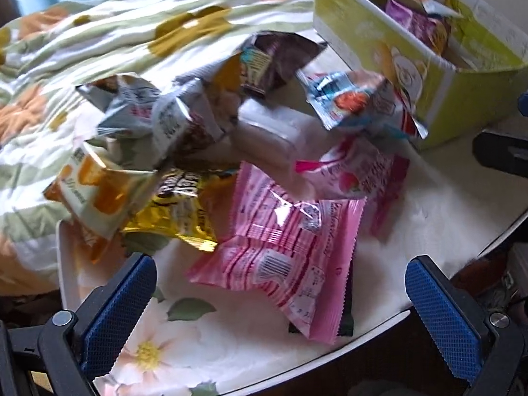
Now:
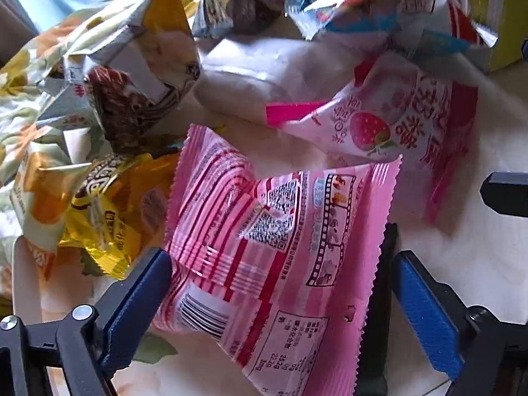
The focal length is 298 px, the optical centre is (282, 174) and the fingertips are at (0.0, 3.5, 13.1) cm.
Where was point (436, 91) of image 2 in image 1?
[385, 164]
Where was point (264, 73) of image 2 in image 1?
[285, 134]
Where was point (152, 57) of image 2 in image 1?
[213, 107]
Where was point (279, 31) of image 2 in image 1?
[283, 95]
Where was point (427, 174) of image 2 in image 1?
[374, 208]
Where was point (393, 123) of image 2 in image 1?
[361, 179]
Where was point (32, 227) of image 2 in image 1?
[91, 214]
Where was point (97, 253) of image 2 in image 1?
[179, 238]
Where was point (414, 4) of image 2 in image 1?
[382, 107]
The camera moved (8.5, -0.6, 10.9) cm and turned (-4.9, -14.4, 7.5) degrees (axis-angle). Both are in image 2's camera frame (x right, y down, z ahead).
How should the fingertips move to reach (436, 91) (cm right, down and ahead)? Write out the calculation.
Same point in image 1: (385, 164)
Lens distortion: too large to triangulate
Depth: about 14.9 cm
Right of the camera: about 8.8 cm
Down from the camera: about -4.7 cm
Offset = (right, down, depth) - fingertips = (8.8, -4.7, 14.9) - (0.0, 3.5, 13.1) = (8.8, -8.2, 1.8) cm
If I closed now, would that point be between the fingertips? no
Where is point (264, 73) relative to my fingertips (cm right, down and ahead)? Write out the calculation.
Same point in image 1: (285, 134)
Lens distortion: small
With the camera's turn undone = (285, 134) rotated by (4.9, 14.4, -7.5) degrees = (355, 101)
Shift in x = 355 - 264 = 91 px
Pixels from centre = 355 - 282 = 73 px
Depth = (focal length * move right - pixels from centre * move ahead) / shift = (298 * 8.5 - 73 * 10.9) / 91 = (2533 - 795.7) / 91 = 1737.3 / 91 = 19.1 cm
Right of the camera: about -1.2 cm
Down from the camera: about -6.7 cm
Offset = (right, down, depth) - fingertips = (-1.2, -6.7, 19.1) - (0.0, 3.5, 13.1) = (-1.2, -10.2, 6.0) cm
If I closed now, would that point be between the fingertips? no
